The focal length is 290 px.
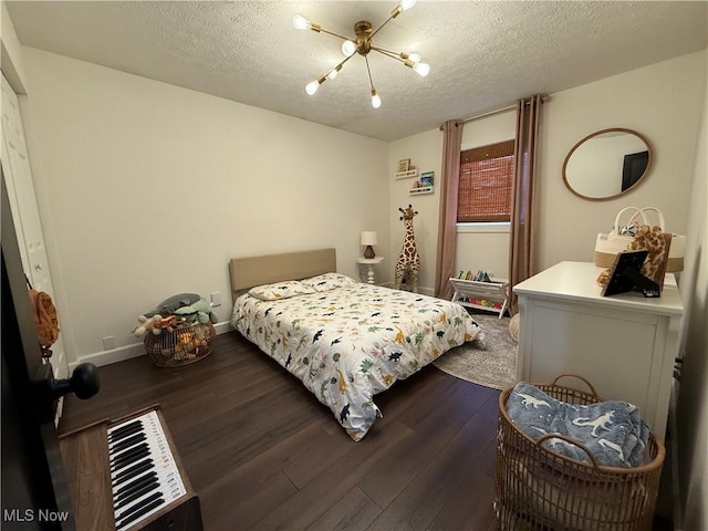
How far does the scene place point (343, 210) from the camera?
4031 mm

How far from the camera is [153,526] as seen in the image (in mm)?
615

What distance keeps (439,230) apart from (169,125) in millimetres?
3207

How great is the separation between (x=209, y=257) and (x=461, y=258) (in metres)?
3.06

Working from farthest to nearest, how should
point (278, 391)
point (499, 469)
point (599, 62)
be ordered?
point (599, 62), point (278, 391), point (499, 469)

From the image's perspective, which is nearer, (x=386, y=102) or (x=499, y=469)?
(x=499, y=469)

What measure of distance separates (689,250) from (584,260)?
1.00 meters

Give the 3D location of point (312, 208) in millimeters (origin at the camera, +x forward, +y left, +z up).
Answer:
(3688, 525, 721)

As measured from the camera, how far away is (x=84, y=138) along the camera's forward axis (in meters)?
2.25

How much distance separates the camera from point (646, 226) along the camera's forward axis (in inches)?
46.9

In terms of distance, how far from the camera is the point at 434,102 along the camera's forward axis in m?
3.09

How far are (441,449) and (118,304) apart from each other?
2711mm

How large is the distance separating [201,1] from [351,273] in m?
3.17

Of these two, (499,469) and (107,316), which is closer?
(499,469)

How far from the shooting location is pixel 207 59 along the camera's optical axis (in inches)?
87.4

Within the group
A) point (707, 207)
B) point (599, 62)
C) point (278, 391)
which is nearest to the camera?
point (707, 207)

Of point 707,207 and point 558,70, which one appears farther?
point 558,70

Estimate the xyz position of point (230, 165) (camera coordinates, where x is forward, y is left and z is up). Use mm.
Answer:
(2977, 1260, 1023)

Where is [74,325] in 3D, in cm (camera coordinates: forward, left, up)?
(231, 222, -48)

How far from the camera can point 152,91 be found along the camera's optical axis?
251 cm

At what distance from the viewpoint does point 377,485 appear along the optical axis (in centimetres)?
132

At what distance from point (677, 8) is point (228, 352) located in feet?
13.2

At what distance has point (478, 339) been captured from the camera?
265 cm
